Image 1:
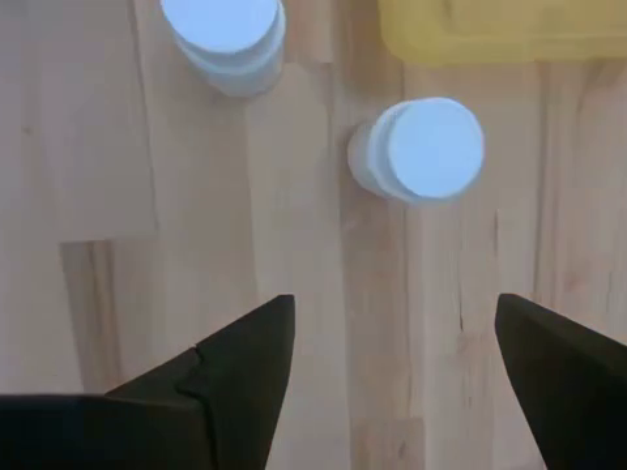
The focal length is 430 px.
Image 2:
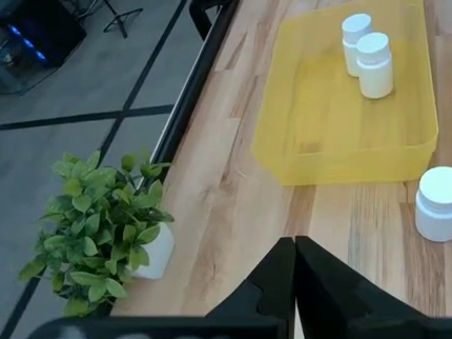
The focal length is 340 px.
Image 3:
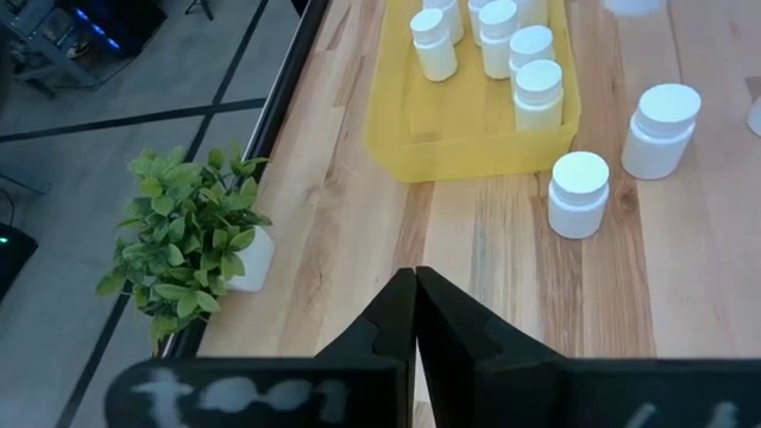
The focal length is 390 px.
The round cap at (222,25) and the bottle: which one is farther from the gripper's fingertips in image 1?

the round cap

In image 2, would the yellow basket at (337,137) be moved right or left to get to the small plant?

left

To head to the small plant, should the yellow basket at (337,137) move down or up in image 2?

down

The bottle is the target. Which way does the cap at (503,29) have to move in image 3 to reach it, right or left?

right

